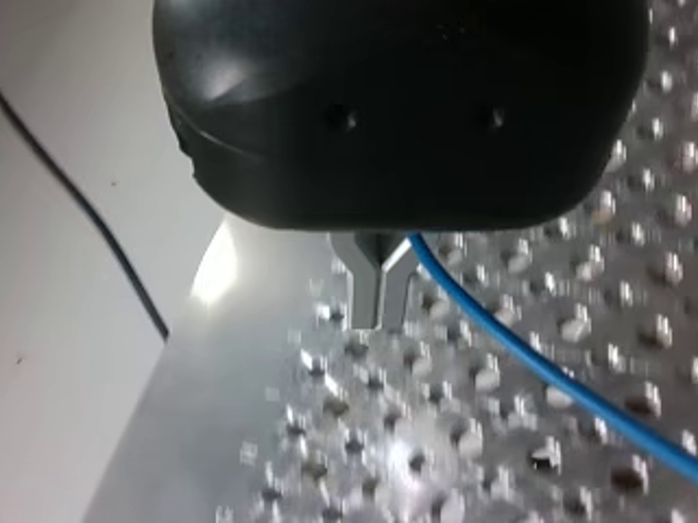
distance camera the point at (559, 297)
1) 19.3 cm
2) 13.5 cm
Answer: 1)
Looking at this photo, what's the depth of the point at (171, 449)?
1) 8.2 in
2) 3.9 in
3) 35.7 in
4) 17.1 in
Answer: 1)
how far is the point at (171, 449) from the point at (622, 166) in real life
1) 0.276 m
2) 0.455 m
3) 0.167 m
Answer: 3)
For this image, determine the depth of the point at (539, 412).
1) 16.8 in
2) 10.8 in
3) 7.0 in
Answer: 3)
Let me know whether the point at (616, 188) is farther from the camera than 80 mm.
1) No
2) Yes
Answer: 2)
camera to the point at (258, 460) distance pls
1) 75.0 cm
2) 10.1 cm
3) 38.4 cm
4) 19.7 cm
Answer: 4)
